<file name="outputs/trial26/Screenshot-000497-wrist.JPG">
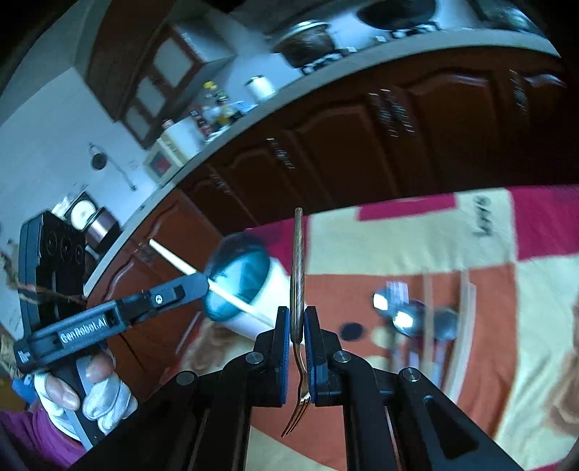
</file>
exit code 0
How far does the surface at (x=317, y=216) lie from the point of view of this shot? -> Somewhere near 0.40m.
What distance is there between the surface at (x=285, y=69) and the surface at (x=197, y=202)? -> Roughly 0.93m.
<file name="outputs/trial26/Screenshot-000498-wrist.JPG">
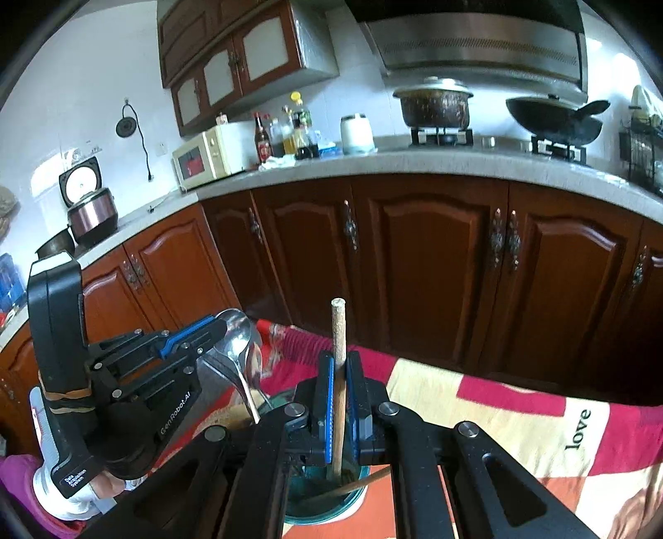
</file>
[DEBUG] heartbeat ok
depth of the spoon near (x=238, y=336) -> About 0.21m from the camera.
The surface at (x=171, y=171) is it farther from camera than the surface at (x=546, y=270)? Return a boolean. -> True
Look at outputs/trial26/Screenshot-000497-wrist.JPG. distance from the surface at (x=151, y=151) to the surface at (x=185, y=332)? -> Somewhere around 1.27m.
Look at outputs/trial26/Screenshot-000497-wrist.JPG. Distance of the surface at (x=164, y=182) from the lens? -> Roughly 1.47m.
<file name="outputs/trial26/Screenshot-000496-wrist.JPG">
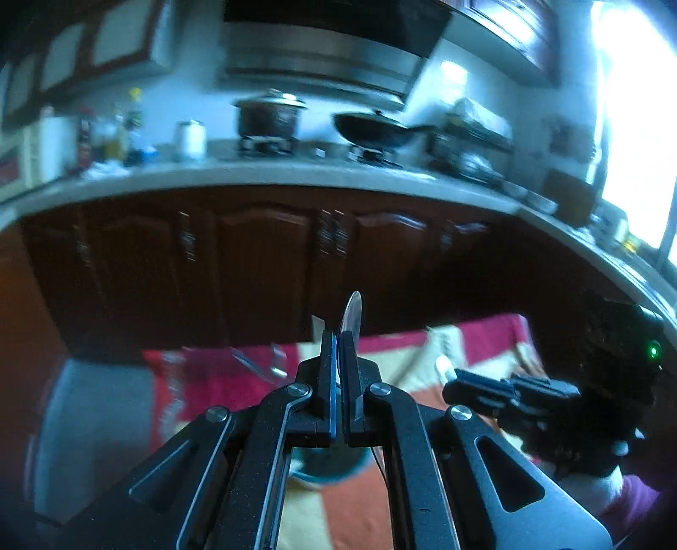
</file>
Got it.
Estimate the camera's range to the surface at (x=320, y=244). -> That's 0.77m.
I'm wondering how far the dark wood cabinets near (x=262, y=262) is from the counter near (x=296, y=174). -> Looks like 0.28m.
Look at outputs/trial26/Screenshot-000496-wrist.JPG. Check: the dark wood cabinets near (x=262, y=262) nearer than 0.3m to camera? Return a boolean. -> False
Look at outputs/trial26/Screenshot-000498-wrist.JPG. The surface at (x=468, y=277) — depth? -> The surface at (x=468, y=277) sits about 0.60m away.
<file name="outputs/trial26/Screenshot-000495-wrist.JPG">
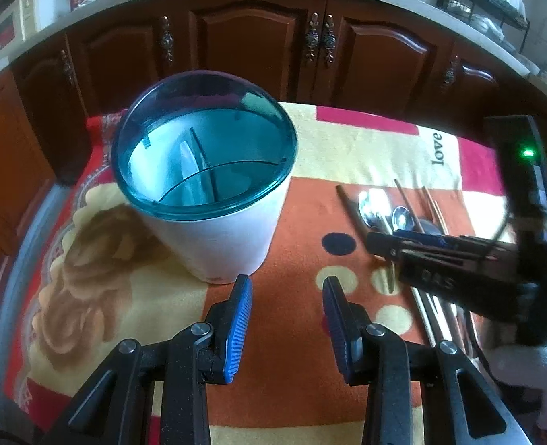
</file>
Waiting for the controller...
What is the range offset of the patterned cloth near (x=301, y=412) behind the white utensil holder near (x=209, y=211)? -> 0.03m.
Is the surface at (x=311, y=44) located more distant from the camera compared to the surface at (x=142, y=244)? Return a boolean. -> True
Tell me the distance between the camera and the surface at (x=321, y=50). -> Around 0.54m.
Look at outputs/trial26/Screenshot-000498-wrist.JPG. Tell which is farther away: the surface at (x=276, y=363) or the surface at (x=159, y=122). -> I'd go with the surface at (x=159, y=122).
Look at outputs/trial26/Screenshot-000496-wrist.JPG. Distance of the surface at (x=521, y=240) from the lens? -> It's roughly 0.87m from the lens.
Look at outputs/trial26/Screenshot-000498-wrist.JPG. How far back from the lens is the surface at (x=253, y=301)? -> I'd say 1.25m.
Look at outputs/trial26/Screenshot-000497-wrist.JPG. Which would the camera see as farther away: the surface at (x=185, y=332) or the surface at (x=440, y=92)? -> The surface at (x=185, y=332) is the farther one.
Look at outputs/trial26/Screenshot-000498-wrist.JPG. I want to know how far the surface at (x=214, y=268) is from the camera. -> Estimated at 1.17m.
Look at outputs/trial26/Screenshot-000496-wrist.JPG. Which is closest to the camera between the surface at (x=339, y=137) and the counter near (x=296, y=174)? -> The counter near (x=296, y=174).
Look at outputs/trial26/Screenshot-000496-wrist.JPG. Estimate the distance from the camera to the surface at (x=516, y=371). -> Looks like 0.48m.
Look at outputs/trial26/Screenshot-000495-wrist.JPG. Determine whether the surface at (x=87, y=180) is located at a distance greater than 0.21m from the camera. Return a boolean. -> True
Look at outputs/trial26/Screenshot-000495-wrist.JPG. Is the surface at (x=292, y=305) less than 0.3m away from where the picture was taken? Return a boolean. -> True
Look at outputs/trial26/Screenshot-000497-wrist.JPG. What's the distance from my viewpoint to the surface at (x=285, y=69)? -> About 0.89m.
